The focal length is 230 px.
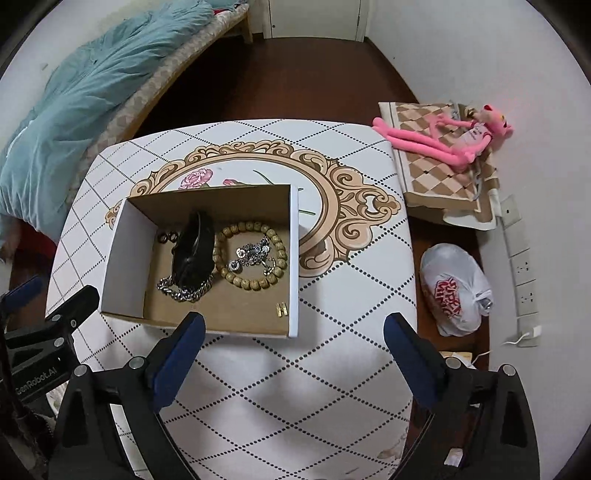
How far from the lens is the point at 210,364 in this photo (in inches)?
7.79

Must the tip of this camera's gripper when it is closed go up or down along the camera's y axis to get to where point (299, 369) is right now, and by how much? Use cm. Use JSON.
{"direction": "down", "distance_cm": 7.7}

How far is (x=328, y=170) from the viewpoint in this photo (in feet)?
0.90

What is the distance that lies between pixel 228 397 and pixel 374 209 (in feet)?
0.85

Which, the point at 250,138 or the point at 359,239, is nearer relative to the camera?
the point at 359,239

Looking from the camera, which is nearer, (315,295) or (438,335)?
(315,295)

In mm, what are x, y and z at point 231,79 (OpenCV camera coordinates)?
(-396, -1082, 1102)

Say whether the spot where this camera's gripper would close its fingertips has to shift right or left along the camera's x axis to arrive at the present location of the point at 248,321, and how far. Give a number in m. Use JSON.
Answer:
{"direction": "left", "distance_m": 0.045}

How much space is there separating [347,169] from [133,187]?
0.32 metres

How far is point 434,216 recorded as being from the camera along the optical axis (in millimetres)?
568

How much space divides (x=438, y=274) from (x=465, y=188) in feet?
0.91

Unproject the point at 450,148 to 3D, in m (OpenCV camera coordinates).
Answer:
(0.507, -0.331, 0.556)

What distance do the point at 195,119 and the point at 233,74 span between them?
527 millimetres

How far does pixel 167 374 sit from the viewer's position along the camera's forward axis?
0.07 m

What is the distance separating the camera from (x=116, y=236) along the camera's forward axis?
172 millimetres

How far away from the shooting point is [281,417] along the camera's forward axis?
179 mm

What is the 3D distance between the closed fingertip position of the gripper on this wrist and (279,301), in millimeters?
91

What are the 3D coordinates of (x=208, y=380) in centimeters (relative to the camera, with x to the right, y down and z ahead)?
(-8.6, 13.1, 19.2)

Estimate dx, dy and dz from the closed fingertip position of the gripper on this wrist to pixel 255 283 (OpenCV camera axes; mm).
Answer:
(-39, -5, 89)

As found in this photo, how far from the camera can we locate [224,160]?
284 mm

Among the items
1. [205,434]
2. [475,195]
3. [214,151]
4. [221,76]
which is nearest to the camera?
[205,434]

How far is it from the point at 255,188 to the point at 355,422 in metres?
0.24

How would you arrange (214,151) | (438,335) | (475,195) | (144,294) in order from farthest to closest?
(438,335)
(475,195)
(214,151)
(144,294)

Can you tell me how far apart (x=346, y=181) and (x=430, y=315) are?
0.59 m

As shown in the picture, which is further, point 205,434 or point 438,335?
point 438,335

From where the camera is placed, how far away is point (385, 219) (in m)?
0.25

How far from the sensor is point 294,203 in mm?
175
